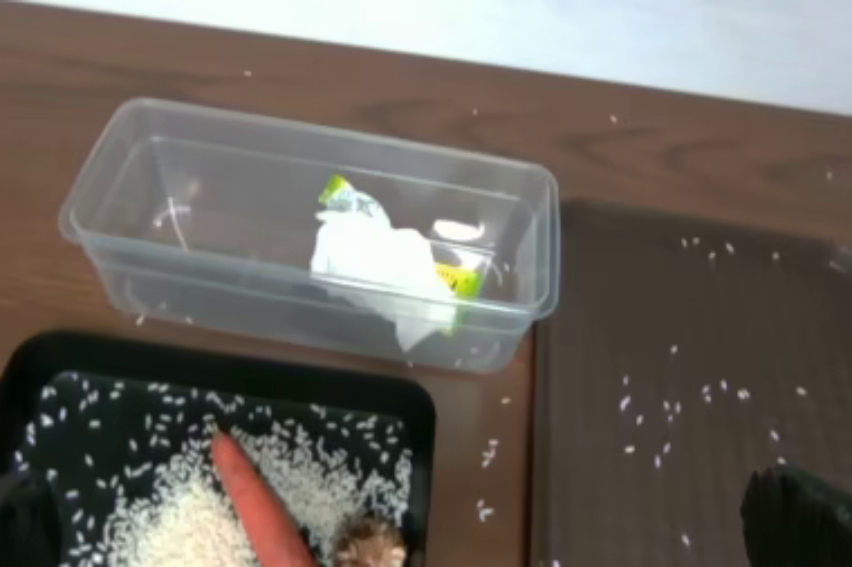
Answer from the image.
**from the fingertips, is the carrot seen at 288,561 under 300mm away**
no

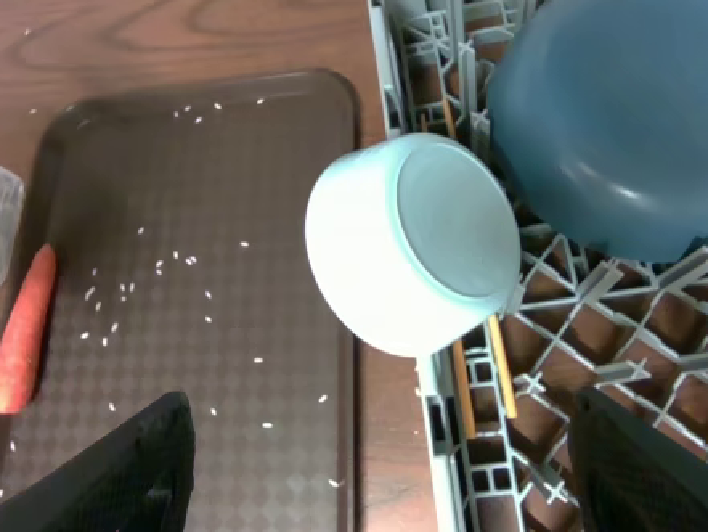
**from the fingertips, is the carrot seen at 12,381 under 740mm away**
yes

